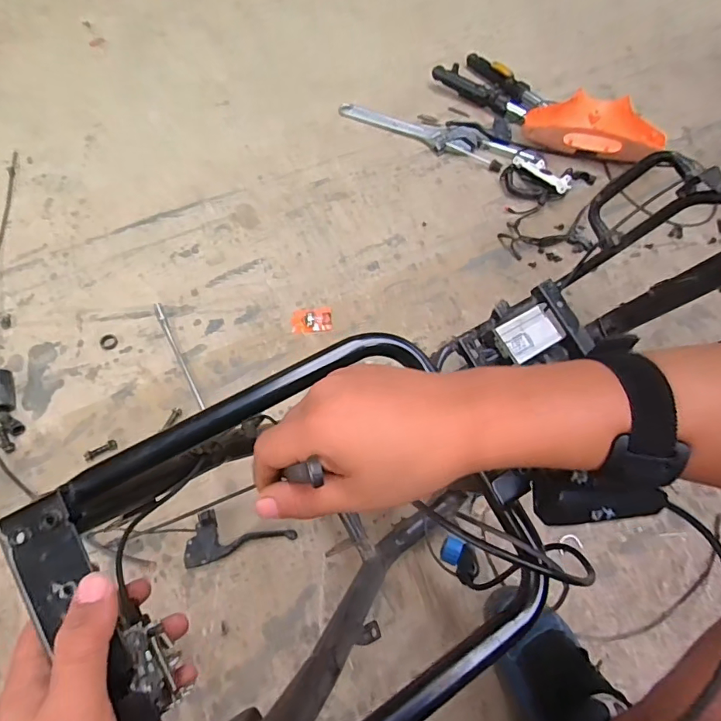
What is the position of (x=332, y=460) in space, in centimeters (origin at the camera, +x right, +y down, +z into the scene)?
(-1.4, 5.1, 23.4)

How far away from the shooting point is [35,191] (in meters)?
1.046

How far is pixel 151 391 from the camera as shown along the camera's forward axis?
2.651 feet

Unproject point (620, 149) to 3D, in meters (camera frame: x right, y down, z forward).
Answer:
(0.567, -0.460, 1.006)

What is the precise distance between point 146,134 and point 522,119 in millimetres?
919

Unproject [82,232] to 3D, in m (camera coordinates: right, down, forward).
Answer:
(-0.597, -0.274, 0.991)

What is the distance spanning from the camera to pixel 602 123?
3.493 ft

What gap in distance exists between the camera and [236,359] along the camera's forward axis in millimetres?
839

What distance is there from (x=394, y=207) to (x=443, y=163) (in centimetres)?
17.3

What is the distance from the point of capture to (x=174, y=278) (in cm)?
92.5

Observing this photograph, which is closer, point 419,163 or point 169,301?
point 169,301

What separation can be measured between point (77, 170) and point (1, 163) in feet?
0.581

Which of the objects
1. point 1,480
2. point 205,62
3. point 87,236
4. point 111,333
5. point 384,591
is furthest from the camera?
point 205,62

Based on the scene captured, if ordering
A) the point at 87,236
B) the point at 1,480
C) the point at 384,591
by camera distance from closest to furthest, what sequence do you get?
the point at 384,591
the point at 1,480
the point at 87,236

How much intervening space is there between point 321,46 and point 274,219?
26.77 inches

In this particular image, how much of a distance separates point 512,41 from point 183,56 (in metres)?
0.936

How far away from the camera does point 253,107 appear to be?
1.183 metres

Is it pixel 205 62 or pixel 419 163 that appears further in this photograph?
pixel 205 62

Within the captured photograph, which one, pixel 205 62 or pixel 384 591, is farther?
pixel 205 62

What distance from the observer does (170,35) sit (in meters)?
1.356

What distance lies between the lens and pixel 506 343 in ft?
2.352

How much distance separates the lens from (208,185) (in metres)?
1.064

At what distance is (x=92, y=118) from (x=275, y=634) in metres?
1.275
